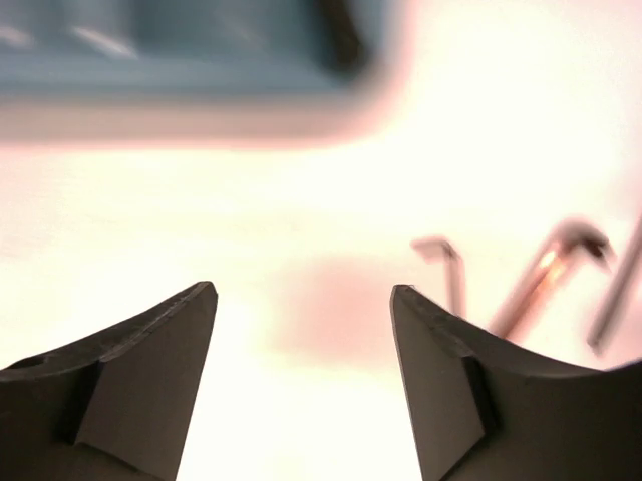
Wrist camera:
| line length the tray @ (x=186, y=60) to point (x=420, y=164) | 173 millimetres |
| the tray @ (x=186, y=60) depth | 242 millimetres |
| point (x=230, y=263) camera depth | 279 millimetres |
